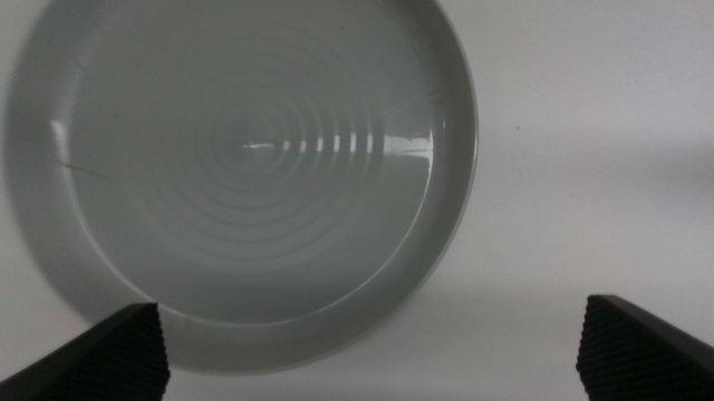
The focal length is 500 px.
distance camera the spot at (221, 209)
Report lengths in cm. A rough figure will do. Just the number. 21
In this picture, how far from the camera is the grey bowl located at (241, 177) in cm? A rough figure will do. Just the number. 21
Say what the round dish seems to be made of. Glazed ceramic or glossy plastic
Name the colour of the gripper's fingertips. Black
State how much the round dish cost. The photo can't show what the dish cost, so I can't tell.
